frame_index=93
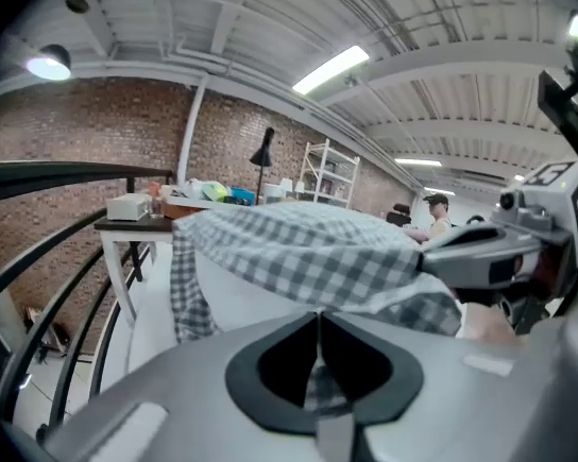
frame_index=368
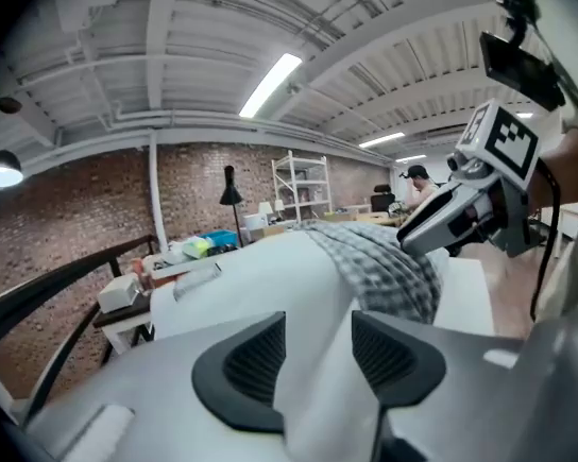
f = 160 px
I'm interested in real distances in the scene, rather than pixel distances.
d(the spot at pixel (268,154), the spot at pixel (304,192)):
1.20 m
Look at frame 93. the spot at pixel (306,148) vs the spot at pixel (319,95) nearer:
The spot at pixel (319,95)
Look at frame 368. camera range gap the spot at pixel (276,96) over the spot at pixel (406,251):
2.10 m
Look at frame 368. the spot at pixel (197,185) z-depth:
2.50 m
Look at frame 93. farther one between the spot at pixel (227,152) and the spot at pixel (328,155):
The spot at pixel (328,155)
